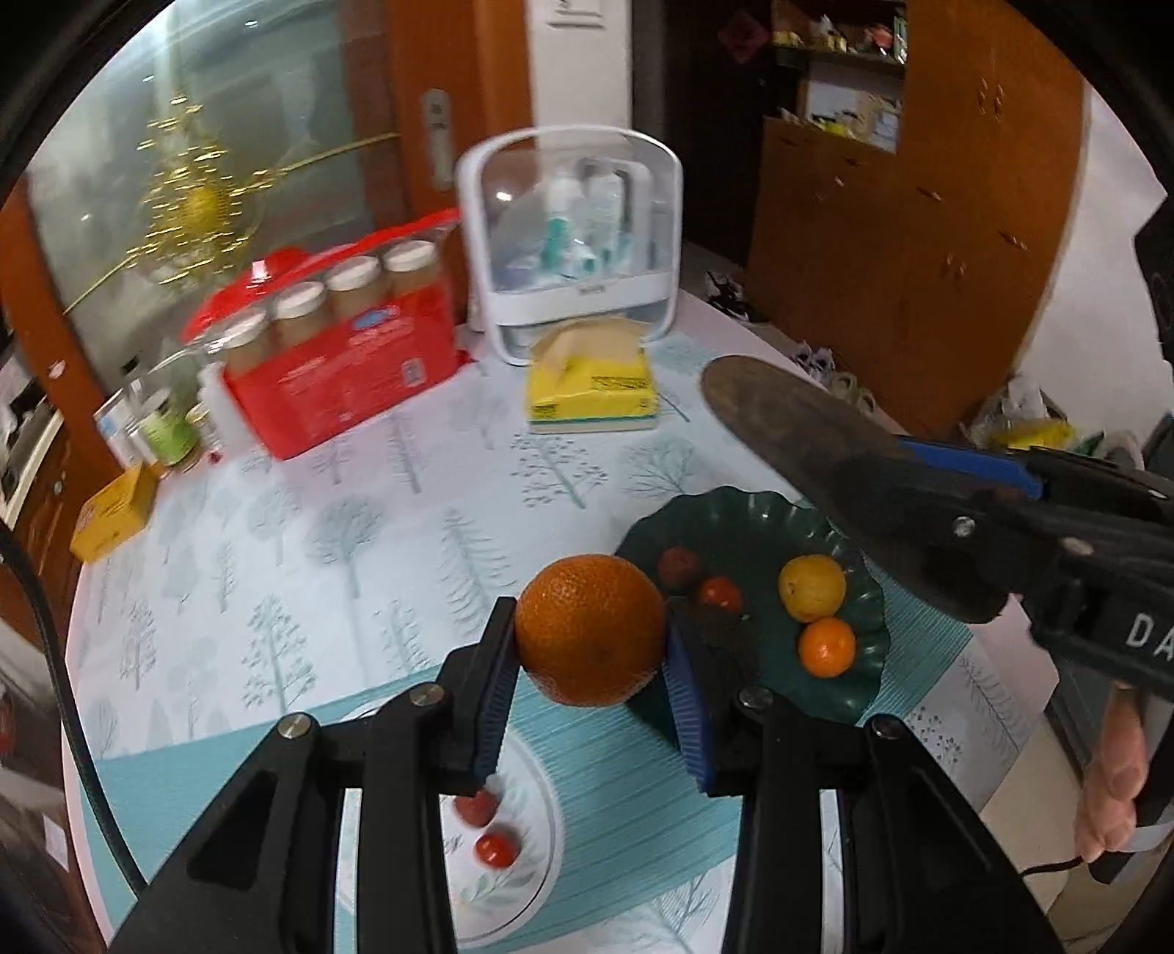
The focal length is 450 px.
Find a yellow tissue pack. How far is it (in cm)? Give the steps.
Location: (588, 369)
Edge pixels: (528, 377), (651, 371)
Span in pixels = √((651 − 528)² + (377 − 371)²) = 123 px
Real span ≈ 13.1 cm
Distance from the camera = focal length × real span ÷ span in pixels = 450 × 13.1 ÷ 123 = 47.9 cm
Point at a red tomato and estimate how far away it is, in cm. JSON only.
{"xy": [499, 846], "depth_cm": 22.1}
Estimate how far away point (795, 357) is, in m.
1.76
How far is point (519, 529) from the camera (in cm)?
40.9
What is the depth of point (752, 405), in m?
0.13
